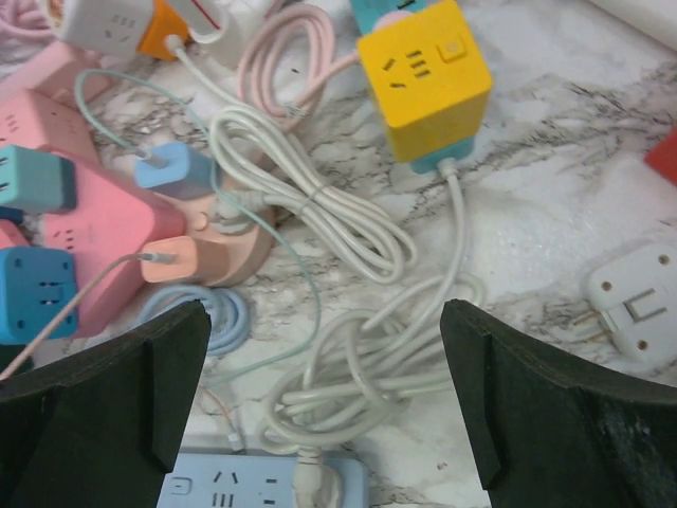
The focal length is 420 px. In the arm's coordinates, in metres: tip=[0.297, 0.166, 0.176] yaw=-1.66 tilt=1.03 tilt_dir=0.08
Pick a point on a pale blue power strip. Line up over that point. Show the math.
Pale blue power strip: at (205, 481)
Going straight down, the gripper lands at: (386, 311)
Error right in the picture ≈ -0.134 m
Error up in the picture ≈ -0.120 m
Picture right, in the arm's axes = (cos(yaw), sin(yaw)) = (cos(-1.66), sin(-1.66)) = (-0.089, -0.996)
Picture up, in the arm's axes = (-sin(yaw), cos(yaw)) = (0.996, -0.089)
Move = error right × picture right + error up × picture up = -0.134 × (-0.089, -0.996) + (-0.120) × (0.996, -0.089) = (-0.108, 0.144) m
New position = tip + move = (0.297, 0.166) + (-0.108, 0.144) = (0.189, 0.310) m
Length of the move = √((-0.108)² + 0.144²) = 0.180 m
Lined up before the move (within 0.02 m)? 0.180 ≥ 0.02, so no
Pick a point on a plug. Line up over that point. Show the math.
Plug: at (184, 179)
Going straight down, the gripper lands at: (386, 311)
Error right in the picture ≈ -0.127 m
Error up in the picture ≈ 0.089 m
Picture right, in the arm's axes = (cos(yaw), sin(yaw)) = (cos(-1.66), sin(-1.66)) = (-0.089, -0.996)
Picture up, in the arm's axes = (-sin(yaw), cos(yaw)) = (0.996, -0.089)
Move = error right × picture right + error up × picture up = -0.127 × (-0.089, -0.996) + 0.089 × (0.996, -0.089) = (0.100, 0.119) m
New position = tip + move = (0.297, 0.166) + (0.100, 0.119) = (0.397, 0.285) m
Length of the move = √(0.100² + 0.119²) = 0.155 m
Lined up before the move (within 0.02 m)? 0.155 ≥ 0.02, so no
